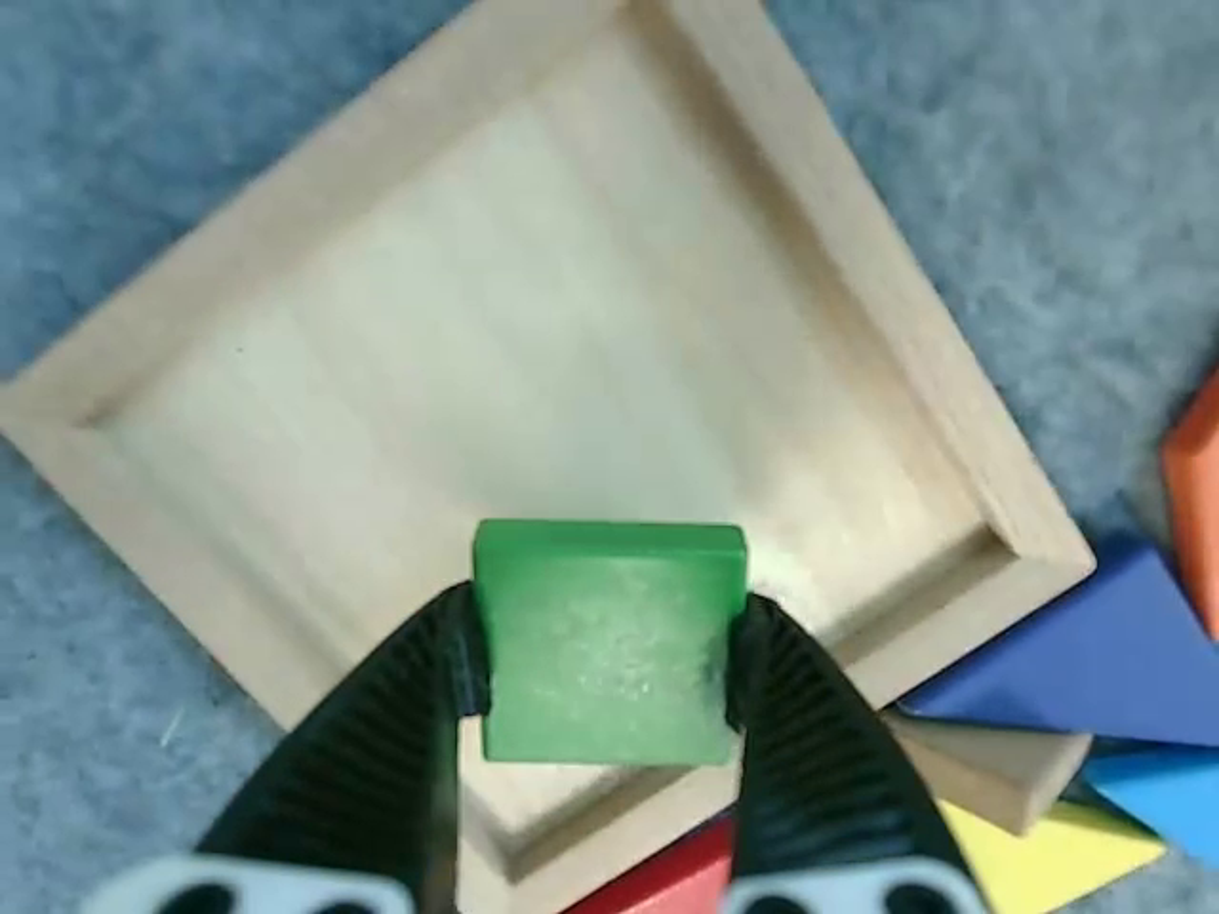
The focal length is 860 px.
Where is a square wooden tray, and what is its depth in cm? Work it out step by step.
Location: (570, 324)
Edges: (211, 651), (890, 220)
Size in pixels = √((890 - 211)² + (651 - 220)²) = 804 px
True size ≈ 12.0 cm
Distance = focal length × true size / size in pixels = 860 × 12.0 / 804 = 12.8 cm
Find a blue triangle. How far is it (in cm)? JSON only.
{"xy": [1088, 648], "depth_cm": 13.9}
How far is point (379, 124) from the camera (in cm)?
11.5
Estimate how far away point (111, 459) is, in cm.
12.6
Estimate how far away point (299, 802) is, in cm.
8.2
